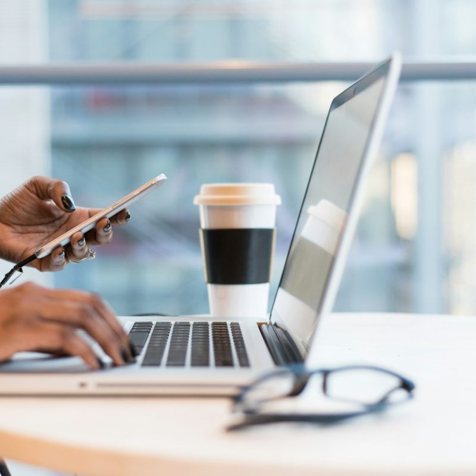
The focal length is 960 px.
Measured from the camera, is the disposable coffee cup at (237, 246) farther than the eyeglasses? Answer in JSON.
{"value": true}

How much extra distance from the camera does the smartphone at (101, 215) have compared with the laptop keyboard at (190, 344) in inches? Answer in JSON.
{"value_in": 5.5}

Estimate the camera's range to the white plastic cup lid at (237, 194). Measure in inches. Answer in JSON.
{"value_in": 40.9}

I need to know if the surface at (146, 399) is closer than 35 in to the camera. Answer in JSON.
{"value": true}

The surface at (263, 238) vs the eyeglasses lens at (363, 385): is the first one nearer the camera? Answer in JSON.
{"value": false}

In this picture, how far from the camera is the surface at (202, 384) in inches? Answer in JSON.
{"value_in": 26.6}

